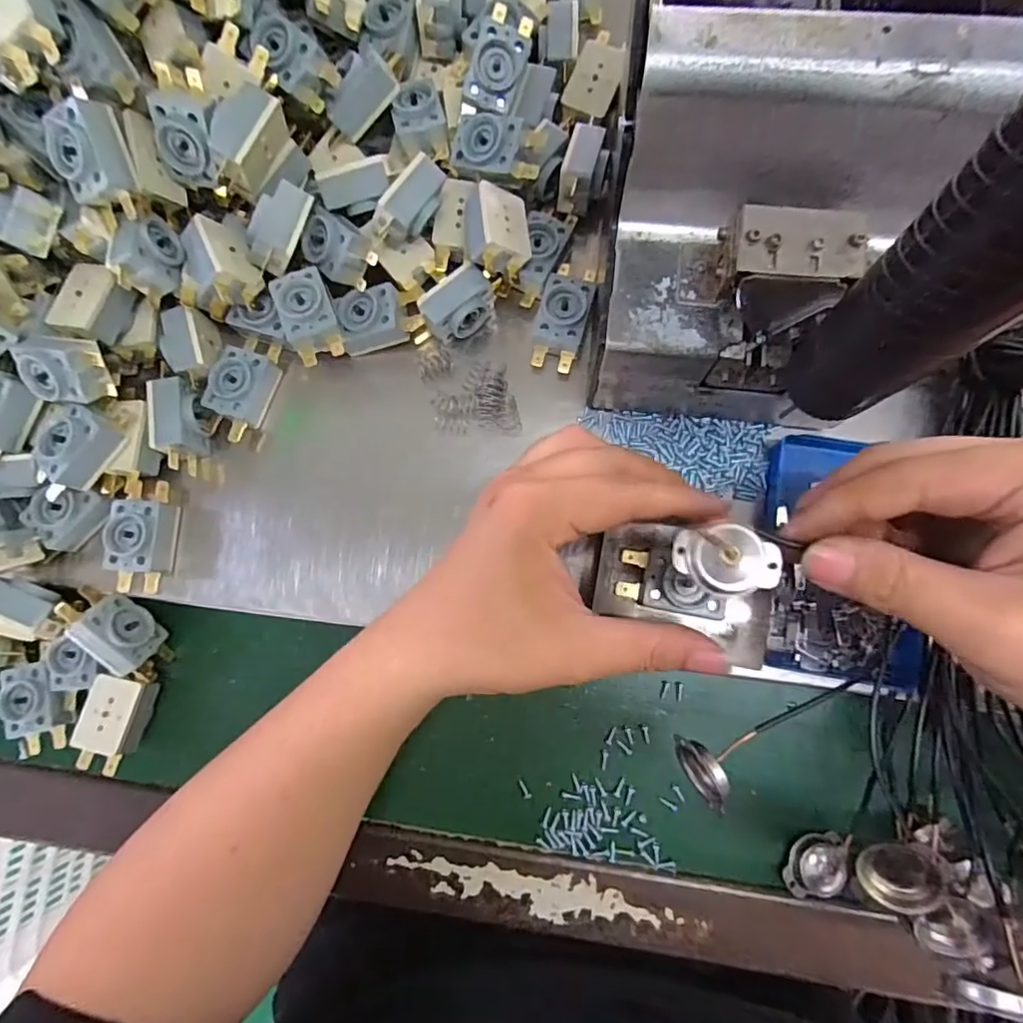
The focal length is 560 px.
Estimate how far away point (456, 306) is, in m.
0.291
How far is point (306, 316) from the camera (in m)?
0.277
